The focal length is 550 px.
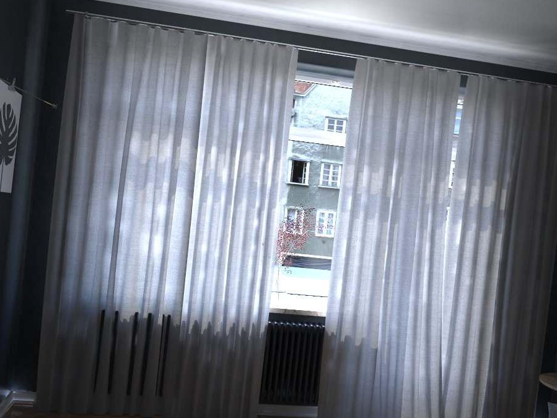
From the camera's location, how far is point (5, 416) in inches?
144

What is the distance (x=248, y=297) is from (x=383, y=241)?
1.09m

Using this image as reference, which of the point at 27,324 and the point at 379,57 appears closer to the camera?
the point at 27,324

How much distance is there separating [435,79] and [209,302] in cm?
238

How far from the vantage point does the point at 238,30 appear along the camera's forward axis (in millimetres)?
4154

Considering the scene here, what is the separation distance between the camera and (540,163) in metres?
4.37

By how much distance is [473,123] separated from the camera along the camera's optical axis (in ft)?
14.1

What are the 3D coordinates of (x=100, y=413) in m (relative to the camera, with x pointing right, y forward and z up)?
(-1.26, 3.85, -1.44)

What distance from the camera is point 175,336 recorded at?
3917 mm

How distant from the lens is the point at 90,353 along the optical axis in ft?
12.5

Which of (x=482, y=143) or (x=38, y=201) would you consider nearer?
(x=38, y=201)

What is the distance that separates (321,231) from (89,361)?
1931 mm

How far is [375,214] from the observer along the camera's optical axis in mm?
4169

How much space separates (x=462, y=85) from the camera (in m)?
4.45

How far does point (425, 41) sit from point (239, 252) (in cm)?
218

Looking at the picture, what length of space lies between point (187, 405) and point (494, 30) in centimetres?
346

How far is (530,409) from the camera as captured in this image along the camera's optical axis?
4358 mm

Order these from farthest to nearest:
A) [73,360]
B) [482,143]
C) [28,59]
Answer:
[482,143] → [73,360] → [28,59]

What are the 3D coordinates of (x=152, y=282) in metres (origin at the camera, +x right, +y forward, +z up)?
(-0.91, 3.95, -0.53)

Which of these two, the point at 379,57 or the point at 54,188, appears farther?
the point at 379,57

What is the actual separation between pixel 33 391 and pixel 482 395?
3394 mm

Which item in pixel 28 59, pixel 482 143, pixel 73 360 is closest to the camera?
pixel 28 59

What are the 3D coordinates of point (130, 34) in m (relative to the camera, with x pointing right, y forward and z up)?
(-1.05, 3.89, 1.23)
